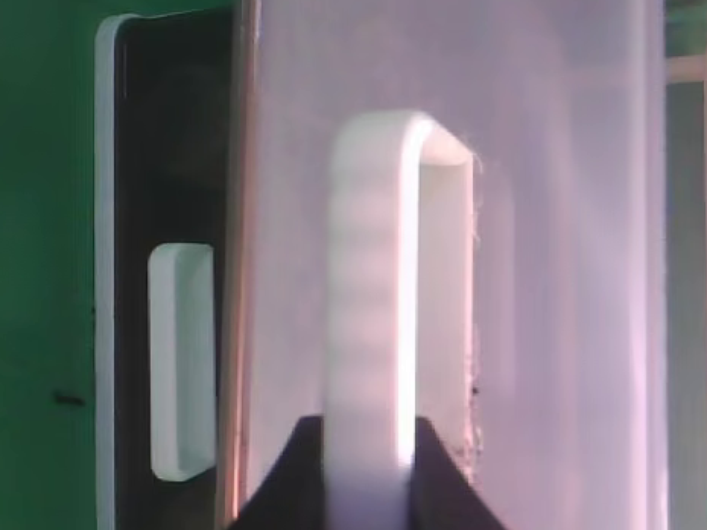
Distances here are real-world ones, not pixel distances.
Q: Please compute the straight-line distance between point (57, 234) and point (69, 511). No need to be exact.
A: Just about 131 mm.
Q: Please compute the straight-line distance between point (146, 240) and point (6, 268). No need to be exact.
A: Just about 60 mm.
Q: Please compute the straight-line distance between point (143, 365) and point (110, 96). No need to be exact.
A: Just about 135 mm.
Q: Is the gap between the camera and point (57, 234) smaller than 600 mm?
A: yep
Q: What is the depth value of point (6, 268)? No need to be exact.
A: That's 332 mm.
Q: i need the depth for point (110, 96)
No need to be exact.
A: Roughly 373 mm from the viewpoint.
